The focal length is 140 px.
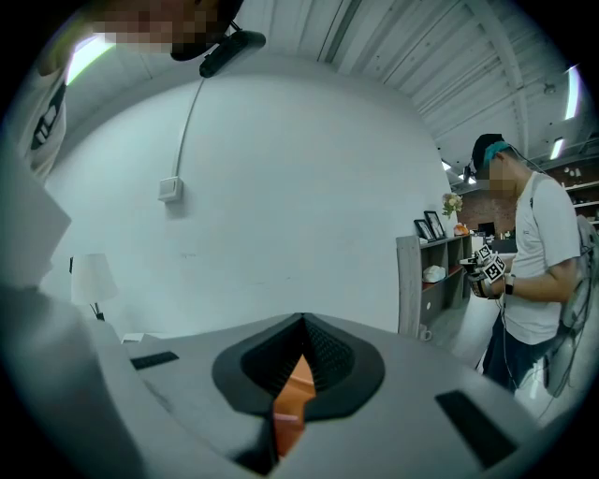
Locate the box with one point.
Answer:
[298,384]

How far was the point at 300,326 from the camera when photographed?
97 mm

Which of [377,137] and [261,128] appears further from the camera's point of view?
[377,137]

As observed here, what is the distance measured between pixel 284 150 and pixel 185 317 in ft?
2.65

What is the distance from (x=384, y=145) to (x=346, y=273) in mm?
822

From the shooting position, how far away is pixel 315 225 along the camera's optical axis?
568mm

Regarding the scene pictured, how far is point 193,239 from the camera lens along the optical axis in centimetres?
45.0

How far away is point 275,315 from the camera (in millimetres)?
509

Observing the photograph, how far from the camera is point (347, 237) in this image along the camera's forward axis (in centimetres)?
60.2

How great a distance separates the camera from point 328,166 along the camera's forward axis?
1.964ft

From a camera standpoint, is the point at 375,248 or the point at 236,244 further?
the point at 375,248

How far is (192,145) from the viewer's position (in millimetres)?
451

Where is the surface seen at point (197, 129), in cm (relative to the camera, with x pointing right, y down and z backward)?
(-47.7, -51.7, -45.6)

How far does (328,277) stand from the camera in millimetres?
570

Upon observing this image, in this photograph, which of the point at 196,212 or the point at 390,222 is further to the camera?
the point at 390,222

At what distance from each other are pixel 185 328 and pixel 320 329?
65.3 cm

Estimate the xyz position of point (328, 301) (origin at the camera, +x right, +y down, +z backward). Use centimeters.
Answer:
(10.9, 25.1, -56.4)

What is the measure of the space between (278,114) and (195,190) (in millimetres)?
533
